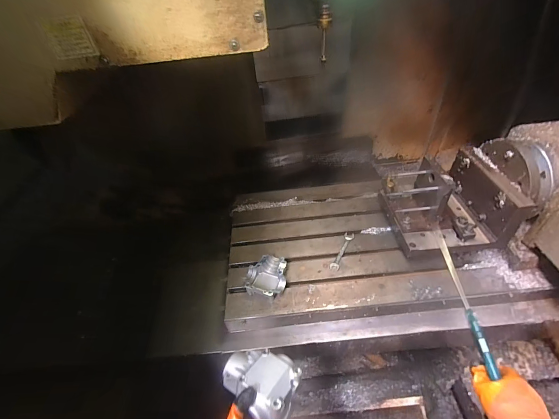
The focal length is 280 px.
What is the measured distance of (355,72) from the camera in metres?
1.703

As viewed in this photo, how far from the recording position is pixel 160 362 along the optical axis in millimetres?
1027

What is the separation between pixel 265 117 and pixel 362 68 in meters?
0.648

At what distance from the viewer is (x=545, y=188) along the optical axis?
2.597 feet

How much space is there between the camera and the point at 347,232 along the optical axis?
110.1cm

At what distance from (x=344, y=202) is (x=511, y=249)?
58.2 centimetres

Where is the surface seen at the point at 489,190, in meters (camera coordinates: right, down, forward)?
(0.638, -0.057, 0.856)

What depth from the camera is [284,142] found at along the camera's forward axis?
2.123 metres

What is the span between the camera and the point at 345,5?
4.698 feet

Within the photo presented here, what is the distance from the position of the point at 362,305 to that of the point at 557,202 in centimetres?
60.3

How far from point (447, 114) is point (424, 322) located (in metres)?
1.650

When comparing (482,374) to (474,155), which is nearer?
(482,374)

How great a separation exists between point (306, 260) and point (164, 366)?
2.142 feet

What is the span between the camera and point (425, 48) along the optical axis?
164.1 centimetres

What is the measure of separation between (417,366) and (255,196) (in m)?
1.011

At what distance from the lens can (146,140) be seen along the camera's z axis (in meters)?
1.981

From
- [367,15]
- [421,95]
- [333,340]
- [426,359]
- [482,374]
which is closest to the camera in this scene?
[482,374]

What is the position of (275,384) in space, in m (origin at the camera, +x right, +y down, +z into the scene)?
(-0.008, 0.347, 0.559)

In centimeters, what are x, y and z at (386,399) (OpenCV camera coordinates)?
(42.5, 76.0, 112.7)

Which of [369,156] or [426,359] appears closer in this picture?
[426,359]

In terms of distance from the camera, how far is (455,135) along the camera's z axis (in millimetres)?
2076

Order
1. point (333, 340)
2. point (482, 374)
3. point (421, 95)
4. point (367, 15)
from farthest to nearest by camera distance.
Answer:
point (421, 95) → point (367, 15) → point (333, 340) → point (482, 374)

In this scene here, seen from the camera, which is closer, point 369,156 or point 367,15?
point 367,15
